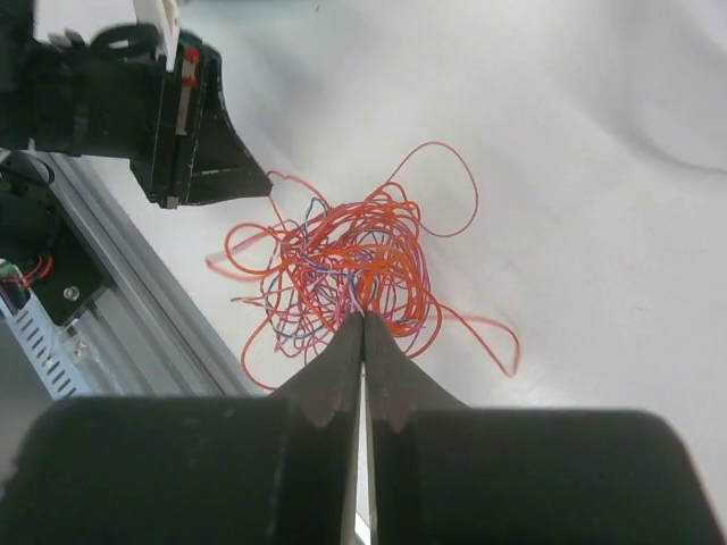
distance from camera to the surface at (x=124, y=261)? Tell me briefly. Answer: It's 41.9 cm away.
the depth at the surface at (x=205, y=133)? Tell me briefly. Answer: Its depth is about 27.2 cm.
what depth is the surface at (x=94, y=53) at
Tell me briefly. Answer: Depth: 22.8 cm.
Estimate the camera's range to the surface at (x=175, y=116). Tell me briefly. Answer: It's roughly 24.7 cm from the lens.
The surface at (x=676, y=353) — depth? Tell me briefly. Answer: Looks like 31.2 cm.
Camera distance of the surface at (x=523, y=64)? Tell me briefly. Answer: Estimated at 36.7 cm.
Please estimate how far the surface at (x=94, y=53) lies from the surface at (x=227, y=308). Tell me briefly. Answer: roughly 21.5 cm
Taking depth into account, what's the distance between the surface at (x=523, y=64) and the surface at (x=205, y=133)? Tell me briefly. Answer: ~26.2 cm
